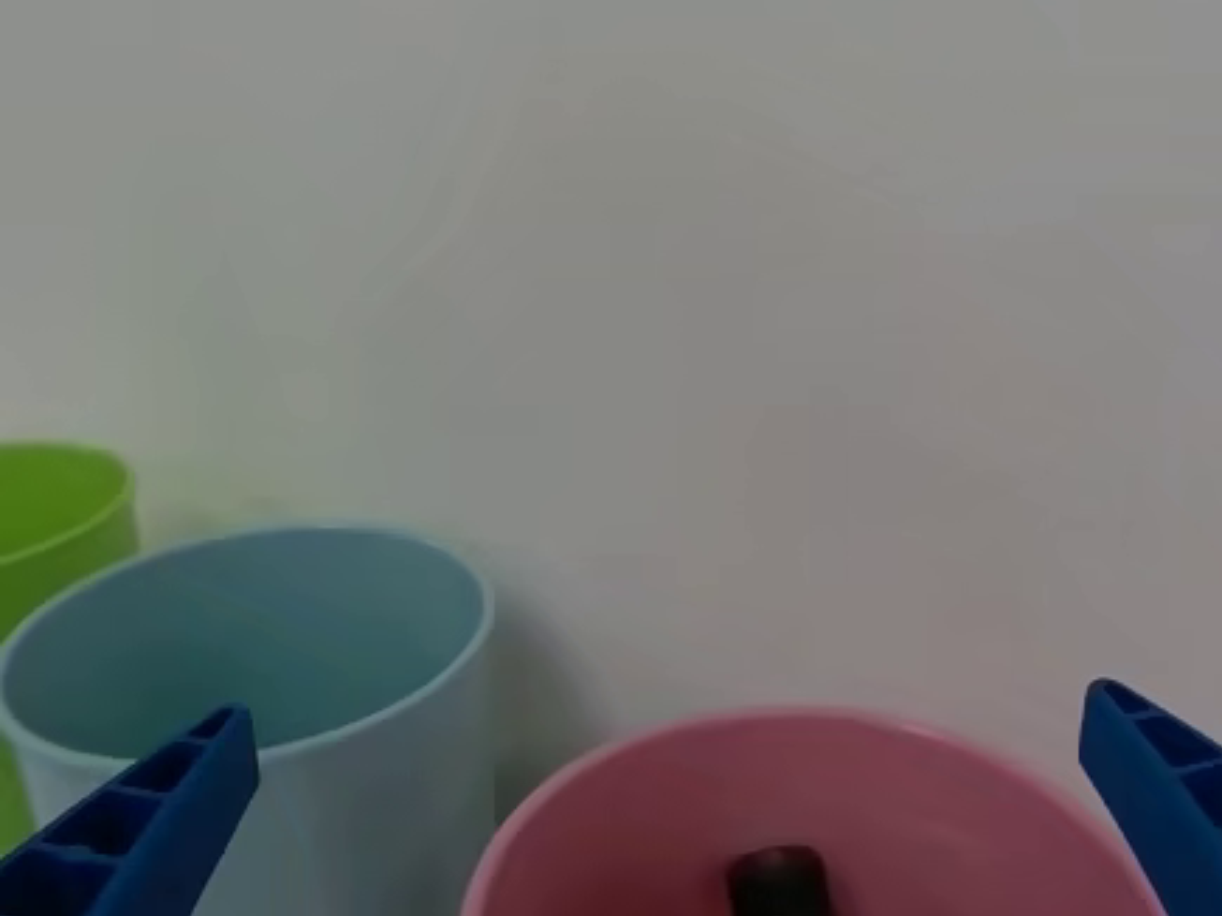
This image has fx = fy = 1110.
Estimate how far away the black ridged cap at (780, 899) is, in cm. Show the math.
Actual span ≈ 2.9 cm
Edges: (732, 907), (829, 891)
Apparent span = √((829 - 732)² + (907 - 891)²) = 98 px
Depth = focal length × actual span / apparent span = 1110 × 2.9 / 98 = 32.8 cm
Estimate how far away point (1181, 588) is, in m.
0.296
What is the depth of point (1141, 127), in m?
0.273
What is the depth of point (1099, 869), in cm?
27.4
